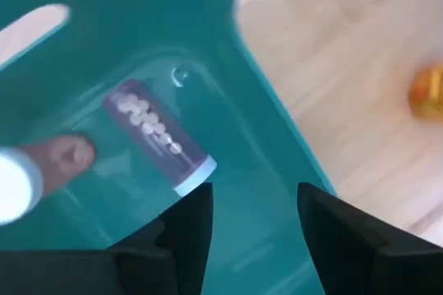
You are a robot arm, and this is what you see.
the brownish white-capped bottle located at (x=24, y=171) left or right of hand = left
